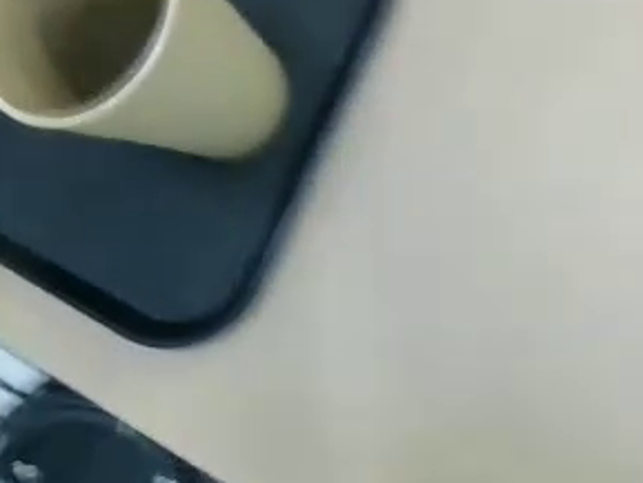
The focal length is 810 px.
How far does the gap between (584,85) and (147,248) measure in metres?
0.24

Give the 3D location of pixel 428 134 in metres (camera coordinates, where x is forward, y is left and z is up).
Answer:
(0.390, -0.052, 0.052)

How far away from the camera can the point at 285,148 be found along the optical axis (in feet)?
1.33

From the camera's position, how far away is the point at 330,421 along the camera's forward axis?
397 millimetres

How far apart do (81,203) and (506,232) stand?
0.748ft

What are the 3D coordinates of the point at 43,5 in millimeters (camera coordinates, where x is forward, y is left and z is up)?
(301, 110, 96)

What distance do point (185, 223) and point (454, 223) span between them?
0.454 feet

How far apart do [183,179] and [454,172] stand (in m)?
0.14

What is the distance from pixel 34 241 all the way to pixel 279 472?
190mm

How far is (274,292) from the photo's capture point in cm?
40.7

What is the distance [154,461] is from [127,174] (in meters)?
0.24

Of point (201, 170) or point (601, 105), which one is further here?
point (201, 170)

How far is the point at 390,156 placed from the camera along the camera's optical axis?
1.296ft

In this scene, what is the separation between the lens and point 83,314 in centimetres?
43.2

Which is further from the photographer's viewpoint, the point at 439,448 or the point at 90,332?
the point at 90,332

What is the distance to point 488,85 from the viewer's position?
0.38 m

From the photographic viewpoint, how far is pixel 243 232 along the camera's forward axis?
0.41 m

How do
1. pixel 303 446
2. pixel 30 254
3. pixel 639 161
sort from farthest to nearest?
pixel 30 254 → pixel 303 446 → pixel 639 161

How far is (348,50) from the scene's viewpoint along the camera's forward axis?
15.63 inches

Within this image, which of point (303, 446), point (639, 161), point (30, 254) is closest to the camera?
point (639, 161)

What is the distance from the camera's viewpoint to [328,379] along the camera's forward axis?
0.40m

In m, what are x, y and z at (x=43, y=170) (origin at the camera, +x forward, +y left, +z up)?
(0.440, 0.158, 0.042)

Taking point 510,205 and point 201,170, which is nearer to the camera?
point 510,205
